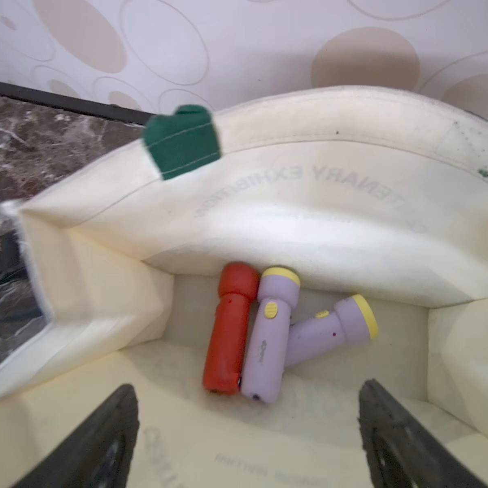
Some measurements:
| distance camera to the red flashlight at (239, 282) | 29.5 cm. |
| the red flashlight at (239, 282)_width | 3.4 cm. |
